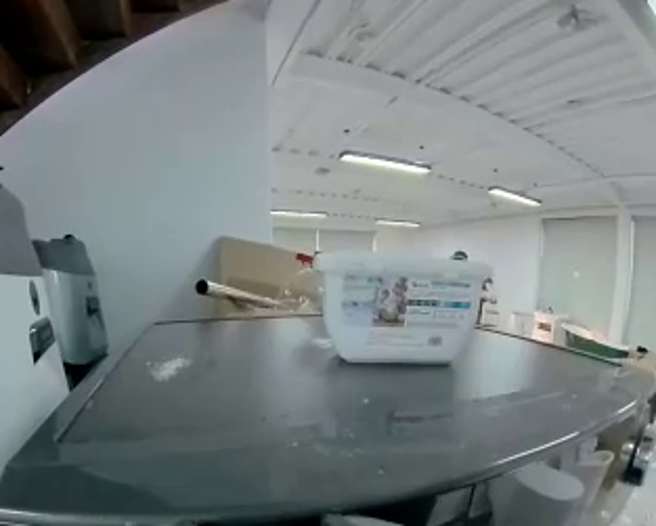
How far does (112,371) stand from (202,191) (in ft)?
4.498

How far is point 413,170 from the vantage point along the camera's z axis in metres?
4.527

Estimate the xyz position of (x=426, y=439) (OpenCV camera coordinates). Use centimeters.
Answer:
(5.4, 8.6, 14.5)

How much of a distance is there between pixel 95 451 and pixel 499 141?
4403 millimetres

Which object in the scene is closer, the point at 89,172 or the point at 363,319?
the point at 363,319

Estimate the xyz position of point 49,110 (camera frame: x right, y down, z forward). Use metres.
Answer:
(-1.162, -0.786, 1.095)

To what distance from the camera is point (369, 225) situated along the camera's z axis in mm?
5860

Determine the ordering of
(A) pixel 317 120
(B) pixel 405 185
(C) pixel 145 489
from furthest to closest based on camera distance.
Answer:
(B) pixel 405 185 > (A) pixel 317 120 > (C) pixel 145 489

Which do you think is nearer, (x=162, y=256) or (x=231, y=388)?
(x=231, y=388)

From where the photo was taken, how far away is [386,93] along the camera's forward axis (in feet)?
9.570

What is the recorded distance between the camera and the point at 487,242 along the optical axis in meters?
5.827

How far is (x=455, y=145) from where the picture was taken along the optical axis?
3884mm

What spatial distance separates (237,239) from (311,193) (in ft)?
13.048

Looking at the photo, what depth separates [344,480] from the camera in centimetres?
10.6

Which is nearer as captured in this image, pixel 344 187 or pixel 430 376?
pixel 430 376

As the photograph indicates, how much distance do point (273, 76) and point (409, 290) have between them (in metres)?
2.831

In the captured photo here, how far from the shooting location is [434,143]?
385.9 cm

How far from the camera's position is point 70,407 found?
0.144 m

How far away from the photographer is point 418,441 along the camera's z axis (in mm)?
143

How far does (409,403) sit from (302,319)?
419mm

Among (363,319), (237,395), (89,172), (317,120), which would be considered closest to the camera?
(237,395)

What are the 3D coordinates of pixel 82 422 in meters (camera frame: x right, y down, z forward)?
(-0.139, 0.084, 0.129)

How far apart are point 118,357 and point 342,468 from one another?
0.905 feet
